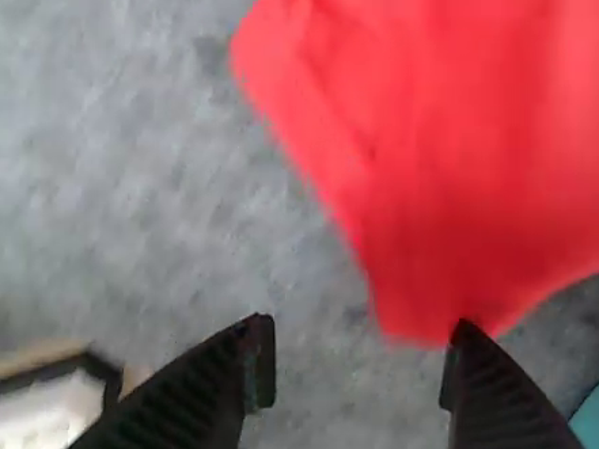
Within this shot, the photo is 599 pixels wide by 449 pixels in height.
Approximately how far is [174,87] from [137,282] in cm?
5.9

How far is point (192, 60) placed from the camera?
151 millimetres

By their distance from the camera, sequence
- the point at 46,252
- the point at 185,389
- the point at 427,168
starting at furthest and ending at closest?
the point at 46,252, the point at 427,168, the point at 185,389

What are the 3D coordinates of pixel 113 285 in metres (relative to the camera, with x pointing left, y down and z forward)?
(0.054, 0.018, 0.179)

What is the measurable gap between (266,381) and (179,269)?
60mm

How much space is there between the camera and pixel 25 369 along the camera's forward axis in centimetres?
19.4

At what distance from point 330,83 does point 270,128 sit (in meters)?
0.019

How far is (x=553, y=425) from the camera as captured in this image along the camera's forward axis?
95 mm

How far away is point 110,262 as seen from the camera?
176 millimetres

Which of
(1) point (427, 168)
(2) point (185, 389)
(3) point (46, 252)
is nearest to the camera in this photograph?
(2) point (185, 389)

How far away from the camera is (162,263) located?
0.576ft

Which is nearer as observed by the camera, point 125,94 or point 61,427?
point 125,94

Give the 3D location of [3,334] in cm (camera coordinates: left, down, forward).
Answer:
(8.9, 3.3, 18.9)

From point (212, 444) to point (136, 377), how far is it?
0.105 m

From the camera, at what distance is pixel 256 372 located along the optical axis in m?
0.119

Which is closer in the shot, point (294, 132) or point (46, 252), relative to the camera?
point (294, 132)

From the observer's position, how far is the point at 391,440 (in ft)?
0.652

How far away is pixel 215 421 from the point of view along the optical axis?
101 mm

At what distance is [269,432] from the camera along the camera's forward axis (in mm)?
197

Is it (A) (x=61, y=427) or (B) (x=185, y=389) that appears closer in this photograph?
(B) (x=185, y=389)

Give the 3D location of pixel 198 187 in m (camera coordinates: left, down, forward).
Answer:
(0.027, -0.010, 0.165)

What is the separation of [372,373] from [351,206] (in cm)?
5.8

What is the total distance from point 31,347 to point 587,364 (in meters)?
0.170
